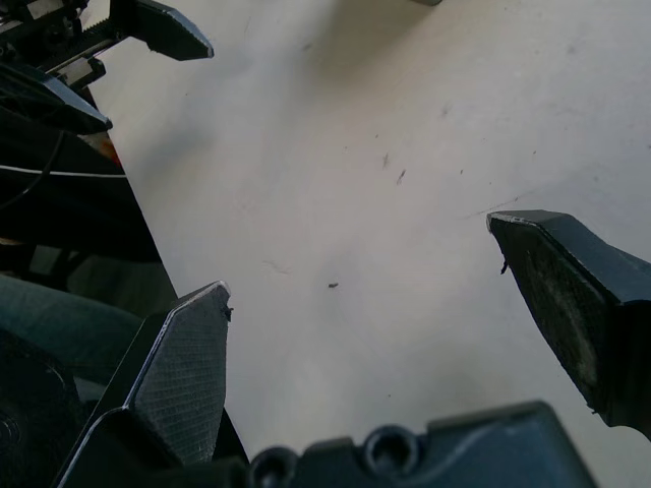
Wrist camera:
The z-distance from the camera to the surface at (426, 385) is 119 millimeters.
Looking at the surface at (347, 431) and the surface at (338, 123), what sits nearer the lens is the surface at (347, 431).
The surface at (577, 231) and the surface at (293, 248) are 111 millimeters apart.
The depth of the surface at (137, 376) is 65 millimeters.
Of the surface at (293, 248) and the surface at (577, 231), the more distant from the viewpoint is the surface at (293, 248).
In this image, the depth of the surface at (245, 111) is roughly 222 millimeters.
The actual distance between the surface at (338, 123) and the surface at (245, 111) is close to 66 millimeters.
